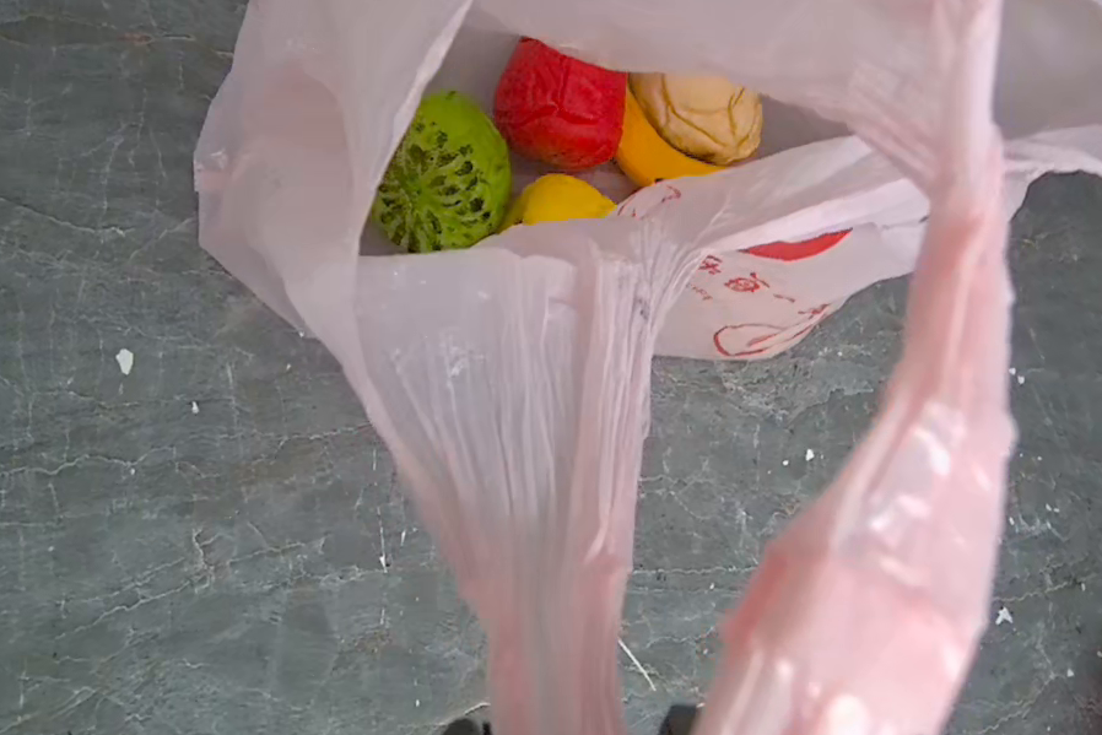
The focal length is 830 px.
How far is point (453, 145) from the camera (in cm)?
36.4
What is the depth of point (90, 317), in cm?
35.0
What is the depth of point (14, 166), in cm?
36.4
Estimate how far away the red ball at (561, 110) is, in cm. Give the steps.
Real size ≈ 6.7 cm
Edges: (497, 86), (620, 133)
Apparent size = √((620 − 497)² + (133 − 86)²) = 132 px
Distance = focal length × real size / apparent size = 830 × 6.7 / 132 = 42.1 cm
